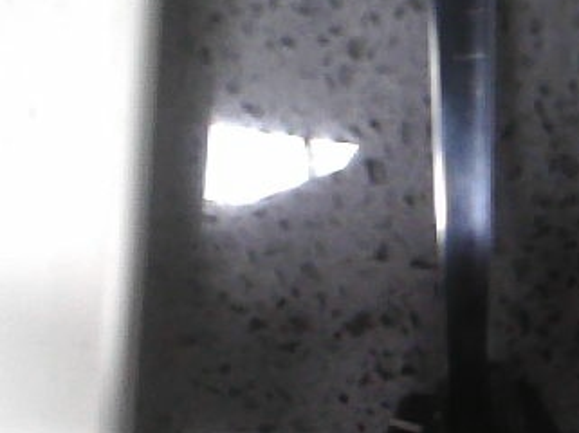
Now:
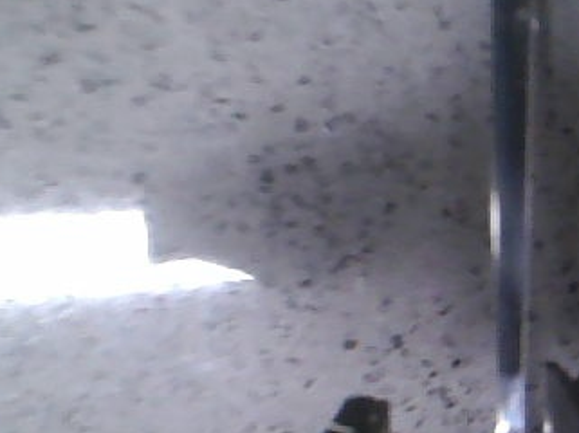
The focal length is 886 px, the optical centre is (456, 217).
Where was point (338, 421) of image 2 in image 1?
on the gripper
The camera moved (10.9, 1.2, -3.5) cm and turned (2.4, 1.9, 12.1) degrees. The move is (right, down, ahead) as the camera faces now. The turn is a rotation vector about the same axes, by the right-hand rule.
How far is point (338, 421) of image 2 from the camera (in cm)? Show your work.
Match in image 1: it moves with the camera, so can't triangulate
Depth by eye ≈ 10.3 cm
